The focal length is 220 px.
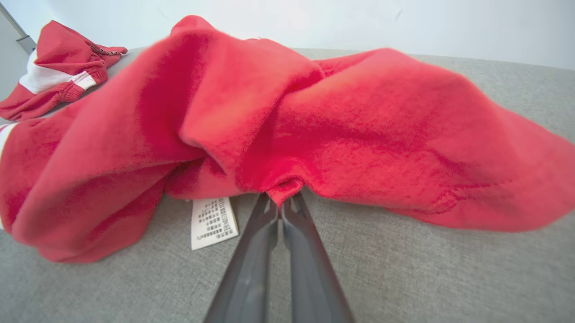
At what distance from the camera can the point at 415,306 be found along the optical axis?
82 mm

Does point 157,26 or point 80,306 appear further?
point 157,26

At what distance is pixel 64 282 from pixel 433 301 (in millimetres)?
191

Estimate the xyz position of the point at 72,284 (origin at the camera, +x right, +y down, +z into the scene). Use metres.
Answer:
(-0.123, 0.061, 0.119)

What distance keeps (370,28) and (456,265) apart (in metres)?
0.460

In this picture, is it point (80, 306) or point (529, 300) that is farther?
point (80, 306)

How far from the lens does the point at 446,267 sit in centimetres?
8.8

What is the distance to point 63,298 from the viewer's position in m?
0.116

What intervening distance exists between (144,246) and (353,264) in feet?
0.378

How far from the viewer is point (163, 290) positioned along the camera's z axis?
0.107m

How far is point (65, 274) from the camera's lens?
0.407ft

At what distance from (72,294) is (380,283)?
16.2 centimetres

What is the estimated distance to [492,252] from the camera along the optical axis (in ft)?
0.286

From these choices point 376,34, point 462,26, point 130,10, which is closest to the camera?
point 462,26

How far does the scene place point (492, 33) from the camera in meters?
0.338

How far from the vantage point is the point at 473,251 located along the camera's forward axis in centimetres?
8.9

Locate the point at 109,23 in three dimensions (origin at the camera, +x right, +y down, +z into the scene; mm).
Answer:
(-577, -504, 674)
